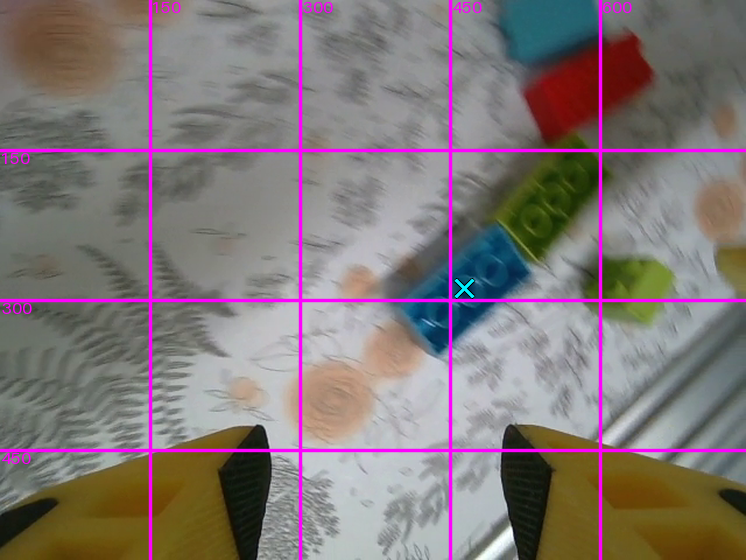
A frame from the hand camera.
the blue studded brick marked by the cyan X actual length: 6.6 cm.
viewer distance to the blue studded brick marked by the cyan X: 21.7 cm.
